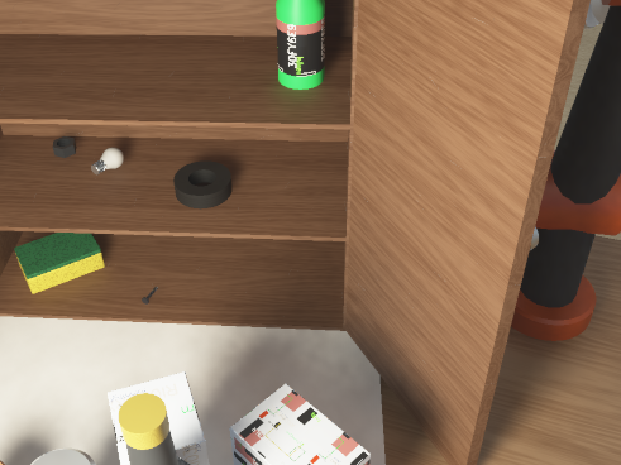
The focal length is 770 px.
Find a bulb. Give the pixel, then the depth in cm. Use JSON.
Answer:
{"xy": [109, 161], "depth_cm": 90.1}

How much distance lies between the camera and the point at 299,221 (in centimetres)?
84.4

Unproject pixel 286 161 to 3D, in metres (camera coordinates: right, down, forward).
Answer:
(-0.029, -0.087, 0.930)

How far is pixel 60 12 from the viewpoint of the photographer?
859 millimetres

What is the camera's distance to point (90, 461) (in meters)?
0.650

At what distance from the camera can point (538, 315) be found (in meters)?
0.899

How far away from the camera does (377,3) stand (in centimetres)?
62.0

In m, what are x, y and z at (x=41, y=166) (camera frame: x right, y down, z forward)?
(-0.331, -0.082, 0.924)

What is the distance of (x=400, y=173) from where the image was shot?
0.679 m

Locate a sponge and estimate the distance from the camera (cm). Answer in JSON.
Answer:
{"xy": [58, 259], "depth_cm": 96.0}

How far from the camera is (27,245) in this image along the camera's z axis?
38.58 inches

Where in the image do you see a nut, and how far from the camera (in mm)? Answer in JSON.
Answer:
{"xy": [65, 147], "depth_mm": 931}

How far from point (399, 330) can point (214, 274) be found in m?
0.296

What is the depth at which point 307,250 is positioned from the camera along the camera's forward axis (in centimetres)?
102.1
